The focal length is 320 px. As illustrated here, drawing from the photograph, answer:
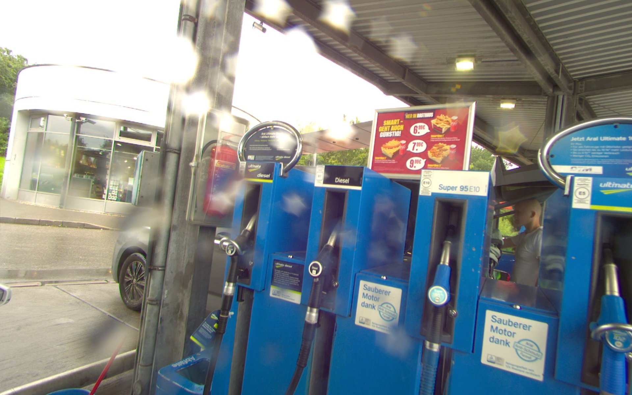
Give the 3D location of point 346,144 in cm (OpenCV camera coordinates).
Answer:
(134, -272, 1495)

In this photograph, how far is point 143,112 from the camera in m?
13.0

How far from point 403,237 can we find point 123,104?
14323 mm

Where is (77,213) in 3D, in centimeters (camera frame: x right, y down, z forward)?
(-863, 24, 1170)

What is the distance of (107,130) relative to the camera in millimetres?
15255

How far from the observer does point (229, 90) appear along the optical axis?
6.49 feet

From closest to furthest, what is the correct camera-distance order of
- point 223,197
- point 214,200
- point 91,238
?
point 223,197 < point 214,200 < point 91,238

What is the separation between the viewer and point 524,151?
45.7 ft

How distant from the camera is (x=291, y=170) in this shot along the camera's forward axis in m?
1.39

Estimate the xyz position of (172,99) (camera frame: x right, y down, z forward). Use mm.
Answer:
(-958, -678, 2149)

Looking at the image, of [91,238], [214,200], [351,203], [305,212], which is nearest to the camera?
[351,203]

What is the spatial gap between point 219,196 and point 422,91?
112 centimetres

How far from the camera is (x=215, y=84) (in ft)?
6.41

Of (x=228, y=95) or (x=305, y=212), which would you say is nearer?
(x=305, y=212)

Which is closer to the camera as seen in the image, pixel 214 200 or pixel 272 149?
pixel 272 149

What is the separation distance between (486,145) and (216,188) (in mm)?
1352

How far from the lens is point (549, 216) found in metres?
1.17

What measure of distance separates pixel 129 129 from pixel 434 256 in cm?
1556

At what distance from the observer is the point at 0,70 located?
31.2 m

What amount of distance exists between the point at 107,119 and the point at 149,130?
1.57 meters

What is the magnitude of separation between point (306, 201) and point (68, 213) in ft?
42.4

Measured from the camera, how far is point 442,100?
130cm

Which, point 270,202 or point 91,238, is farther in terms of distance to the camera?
point 91,238
